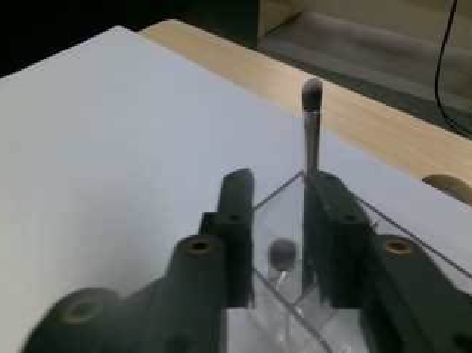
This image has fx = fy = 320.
distance camera the upright brush at column 311, row 125
A) 13.8 cm
B) 7.9 cm
-> A) 13.8 cm
For pixel column 252, row 36 and pixel column 322, row 227, whose distance to the camera is larger?
A) pixel column 322, row 227
B) pixel column 252, row 36
-> B) pixel column 252, row 36
Say the depth of pixel column 160, row 141.
A) 34.3 cm
B) 15.6 cm
-> A) 34.3 cm
How far away does pixel column 189, row 109 sit from the point where this was shot?
A) 61.7 cm
B) 37.4 cm
-> B) 37.4 cm
